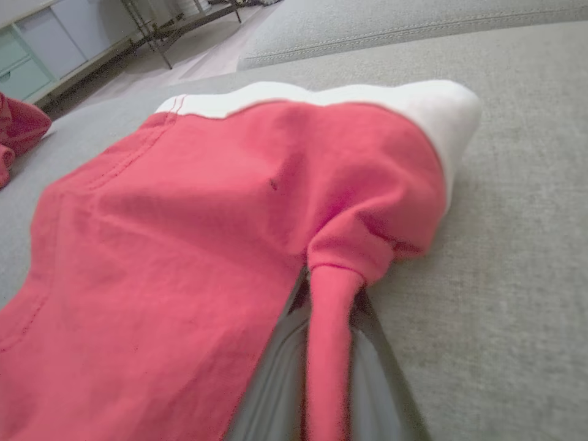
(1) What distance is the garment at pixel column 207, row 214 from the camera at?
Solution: 9.8 centimetres.
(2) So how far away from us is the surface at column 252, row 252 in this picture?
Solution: 9.8 centimetres.
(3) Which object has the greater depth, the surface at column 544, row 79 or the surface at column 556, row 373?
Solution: The surface at column 544, row 79.
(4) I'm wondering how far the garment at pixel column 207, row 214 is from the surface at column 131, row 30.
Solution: 283.4 centimetres.
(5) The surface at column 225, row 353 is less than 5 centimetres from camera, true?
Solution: Nope.
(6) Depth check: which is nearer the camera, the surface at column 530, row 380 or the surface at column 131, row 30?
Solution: The surface at column 530, row 380.
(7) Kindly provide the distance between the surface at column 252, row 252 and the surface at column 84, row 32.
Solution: 260.8 centimetres.
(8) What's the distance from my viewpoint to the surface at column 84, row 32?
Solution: 204.2 centimetres.
